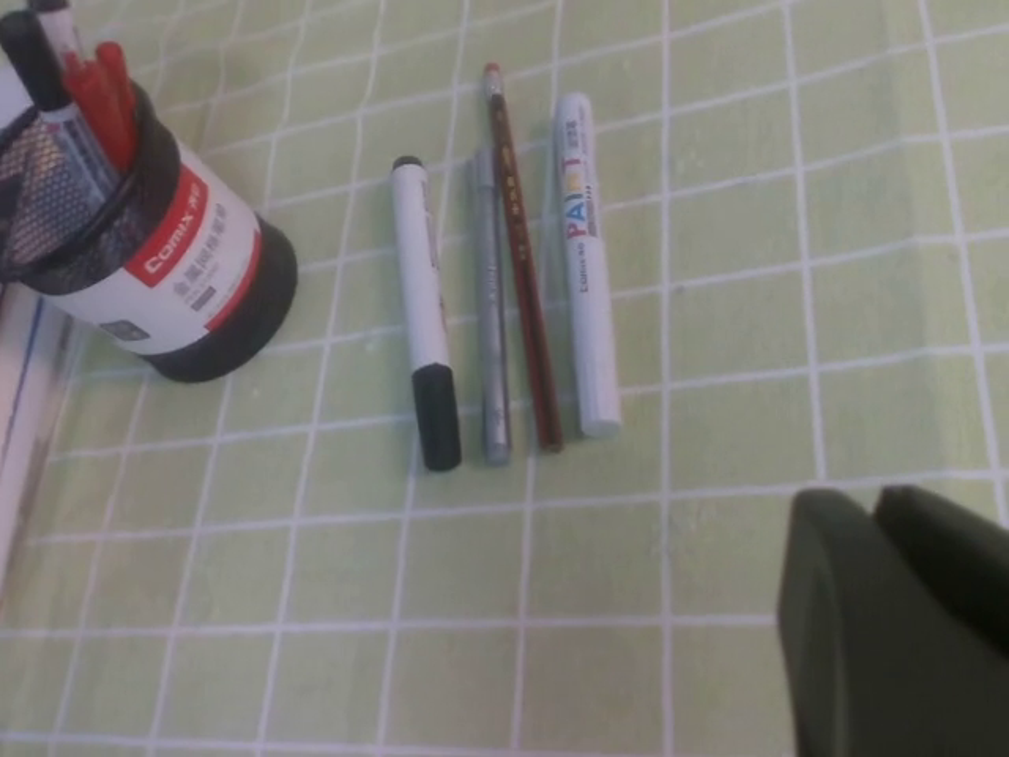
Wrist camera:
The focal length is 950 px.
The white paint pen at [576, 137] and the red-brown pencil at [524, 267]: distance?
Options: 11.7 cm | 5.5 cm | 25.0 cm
5.5 cm
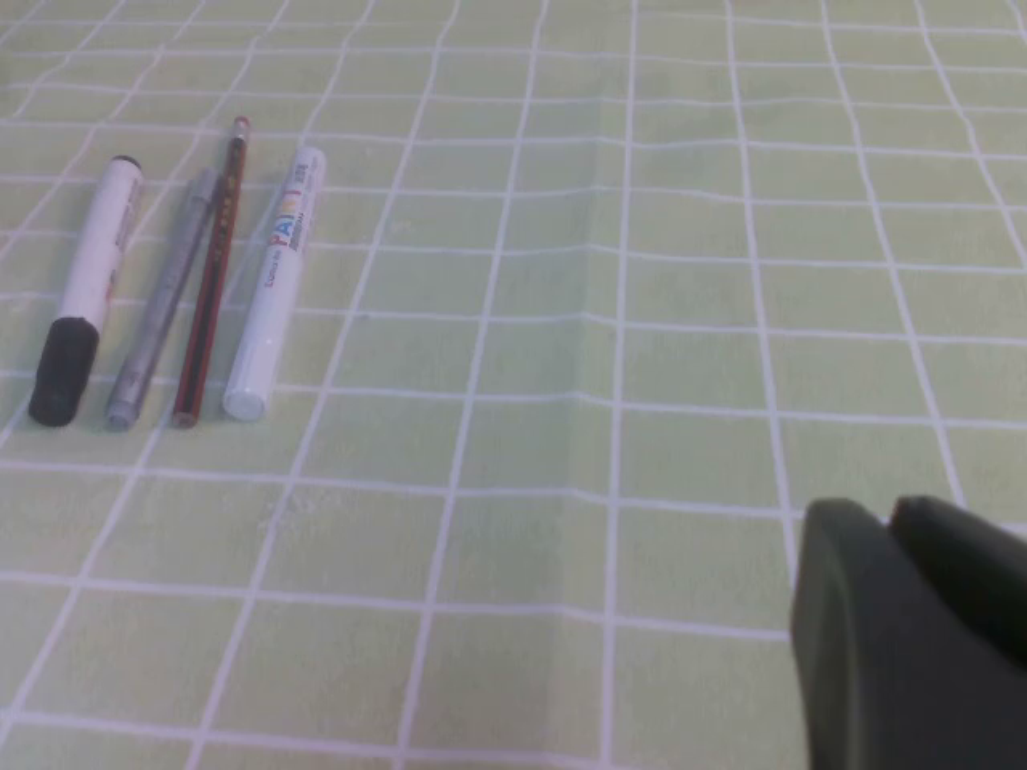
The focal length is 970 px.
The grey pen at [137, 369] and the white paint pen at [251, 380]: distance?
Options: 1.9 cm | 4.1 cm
4.1 cm
